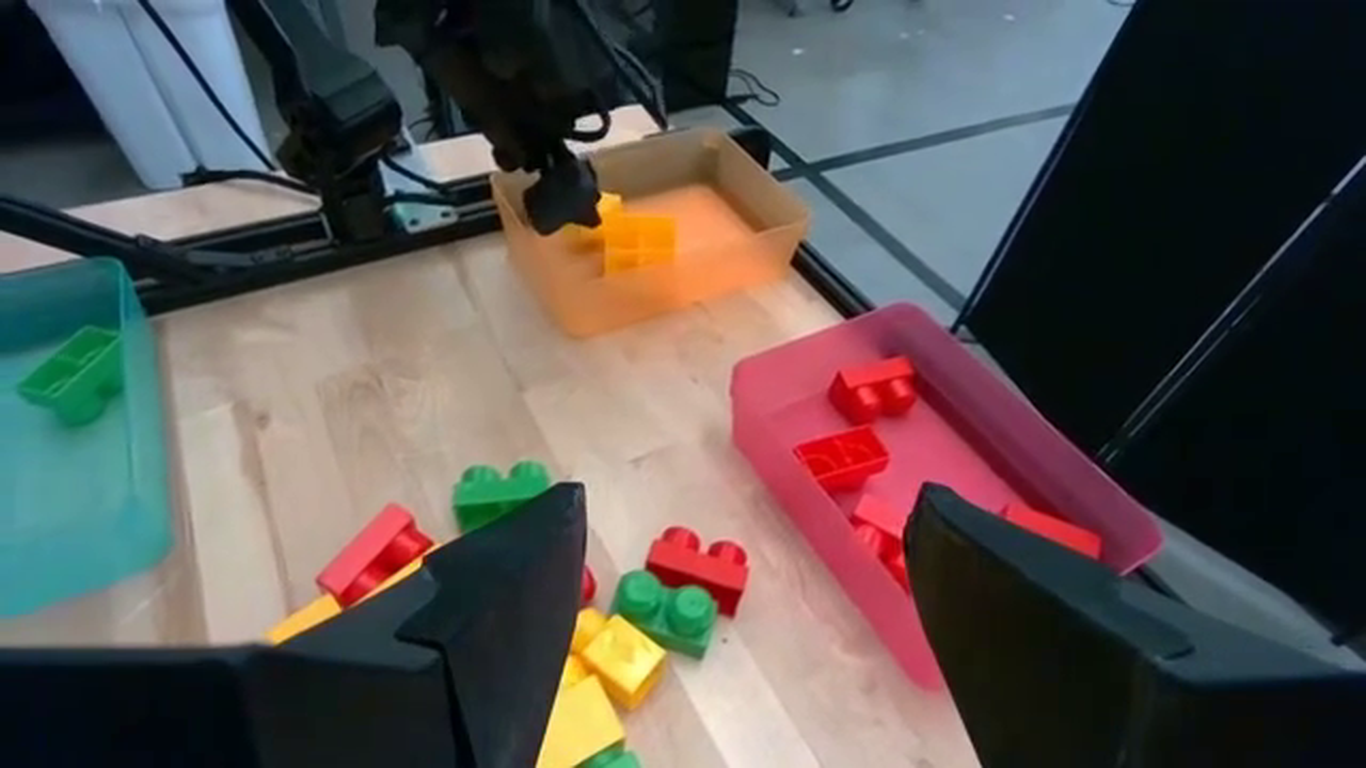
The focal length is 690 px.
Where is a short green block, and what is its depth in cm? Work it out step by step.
Location: (73, 382)
Endpoints: (57, 352), (105, 406)
Apparent size = sqrt((105 - 57)^2 + (406 - 352)^2) = 72 px
Physical size ≈ 5.1 cm
Distance = focal length * physical size / apparent size = 690 * 5.1 / 72 = 48.9 cm
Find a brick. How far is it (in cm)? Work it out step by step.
Location: (679, 566)
Endpoints: (655, 542), (743, 586)
Apparent size = sqrt((743 - 655)^2 + (586 - 542)^2) = 98 px
Physical size ≈ 6.1 cm
Distance = focal length * physical size / apparent size = 690 * 6.1 / 98 = 42.9 cm
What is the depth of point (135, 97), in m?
1.80
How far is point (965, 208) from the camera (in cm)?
234.0
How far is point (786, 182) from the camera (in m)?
2.36
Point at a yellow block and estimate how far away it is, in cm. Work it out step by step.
Location: (624, 653)
Endpoints: (594, 637), (653, 686)
Apparent size = sqrt((653 - 594)^2 + (686 - 637)^2) = 77 px
Physical size ≈ 4.3 cm
Distance = focal length * physical size / apparent size = 690 * 4.3 / 77 = 38.5 cm
